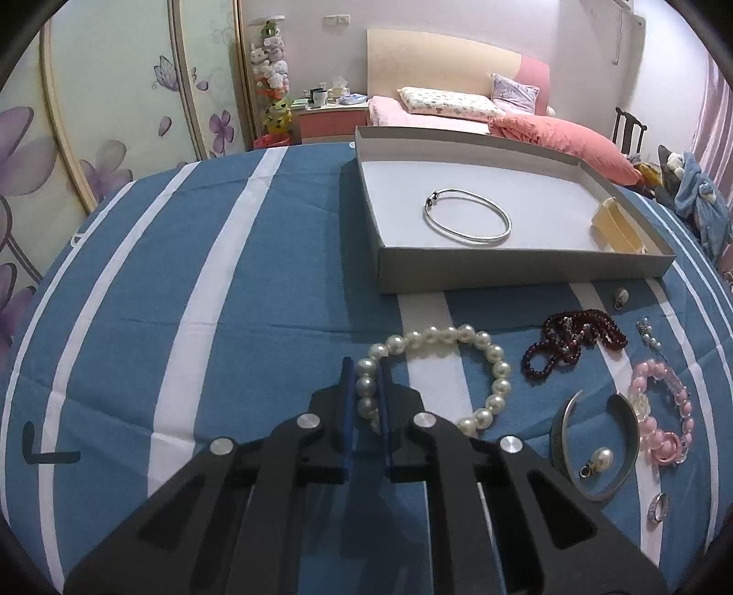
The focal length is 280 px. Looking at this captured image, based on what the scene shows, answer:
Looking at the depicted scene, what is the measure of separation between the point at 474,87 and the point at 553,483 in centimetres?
229.1

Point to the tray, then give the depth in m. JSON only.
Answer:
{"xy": [522, 269], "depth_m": 0.147}

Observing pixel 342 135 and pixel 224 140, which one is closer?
pixel 224 140

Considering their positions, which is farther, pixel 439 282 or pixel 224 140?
pixel 224 140

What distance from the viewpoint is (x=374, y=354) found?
5.11 inches

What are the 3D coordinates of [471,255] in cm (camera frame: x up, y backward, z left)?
(2.2, -13.5, -5.3)

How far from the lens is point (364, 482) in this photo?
96 mm

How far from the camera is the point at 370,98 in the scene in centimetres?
160.0

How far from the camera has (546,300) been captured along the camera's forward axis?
15.6 centimetres

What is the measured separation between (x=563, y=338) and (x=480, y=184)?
0.18 m

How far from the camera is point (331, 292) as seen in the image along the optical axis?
0.16 m

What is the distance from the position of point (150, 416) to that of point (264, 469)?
0.334ft

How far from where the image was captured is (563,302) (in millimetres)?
154

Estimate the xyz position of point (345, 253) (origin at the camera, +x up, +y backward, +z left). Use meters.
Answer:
(0.029, -0.179, 0.013)

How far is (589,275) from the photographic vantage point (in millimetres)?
159

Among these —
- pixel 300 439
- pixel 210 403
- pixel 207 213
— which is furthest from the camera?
pixel 207 213

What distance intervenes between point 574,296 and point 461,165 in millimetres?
189

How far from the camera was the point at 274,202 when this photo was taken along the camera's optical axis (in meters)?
0.22
